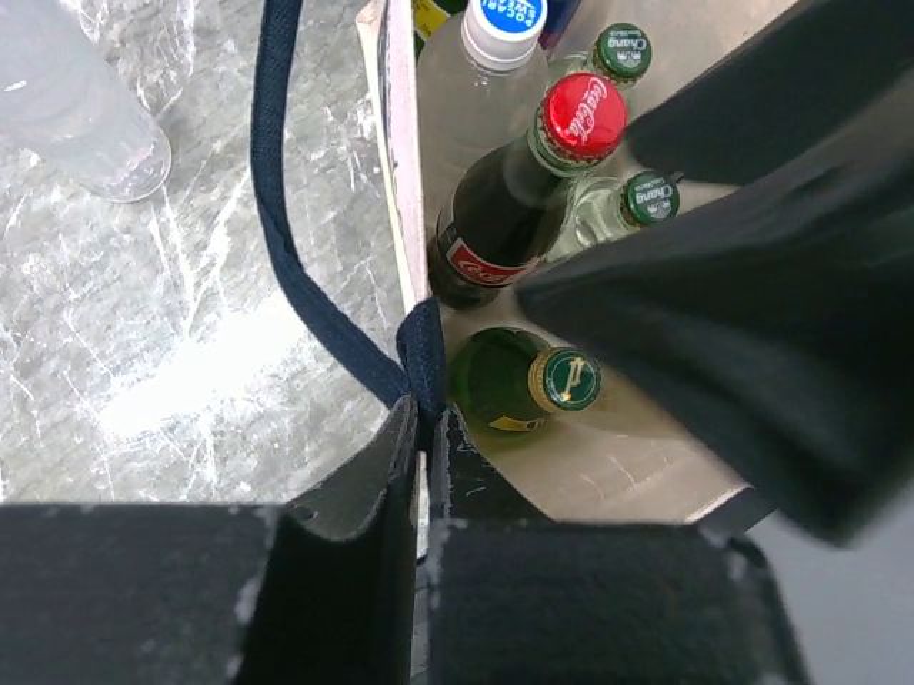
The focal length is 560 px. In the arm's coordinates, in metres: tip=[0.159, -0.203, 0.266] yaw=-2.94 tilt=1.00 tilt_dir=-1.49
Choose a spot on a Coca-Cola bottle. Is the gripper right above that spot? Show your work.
Coca-Cola bottle: pixel (503, 217)
Spot straight below the gripper: (382, 409)
Offset right in the image ≈ 0.038 m
Offset up in the image ≈ 0.081 m
Image right, in the arm's axes = (cos(yaw), sin(yaw)) = (cos(-2.94), sin(-2.94)) = (-0.980, -0.200)
Image up, in the arm's axes = (-sin(yaw), cos(yaw)) = (0.200, -0.980)
Move = offset right × image right + offset up × image up = 0.038 × (-0.980, -0.200) + 0.081 × (0.200, -0.980) = (-0.021, -0.087) m
Goal = tip + move = (0.159, -0.203) + (-0.021, -0.087) = (0.138, -0.290) m
Distance to move = √((-0.021)² + (-0.087)²) = 0.089 m
Lined up (within 0.02 m)? 0.089 ≥ 0.02, so no
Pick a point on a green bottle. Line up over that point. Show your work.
Green bottle: pixel (516, 371)
Spot straight below the gripper: (382, 409)
Offset right in the image ≈ 0.058 m
Offset up in the image ≈ 0.020 m
Image right, in the arm's axes = (cos(yaw), sin(yaw)) = (cos(-2.94), sin(-2.94)) = (-0.980, -0.200)
Image up, in the arm's axes = (-sin(yaw), cos(yaw)) = (0.200, -0.980)
Move = offset right × image right + offset up × image up = 0.058 × (-0.980, -0.200) + 0.020 × (0.200, -0.980) = (-0.053, -0.031) m
Goal = tip + move = (0.159, -0.203) + (-0.053, -0.031) = (0.106, -0.234) m
Distance to move = √((-0.053)² + (-0.031)²) = 0.061 m
Lined up already (within 0.02 m)? 0.061 ≥ 0.02, so no
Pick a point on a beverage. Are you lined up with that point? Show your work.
Beverage: pixel (483, 72)
Spot straight below the gripper: (382, 409)
Offset right in the image ≈ 0.026 m
Offset up in the image ≈ 0.139 m
Image right, in the arm's axes = (cos(yaw), sin(yaw)) = (cos(-2.94), sin(-2.94)) = (-0.980, -0.200)
Image up, in the arm's axes = (-sin(yaw), cos(yaw)) = (0.200, -0.980)
Move = offset right × image right + offset up × image up = 0.026 × (-0.980, -0.200) + 0.139 × (0.200, -0.980) = (0.002, -0.141) m
Goal = tip + move = (0.159, -0.203) + (0.002, -0.141) = (0.161, -0.344) m
Distance to move = √(0.002² + (-0.141)²) = 0.141 m
Lined up (within 0.02 m)? 0.141 ≥ 0.02, so no
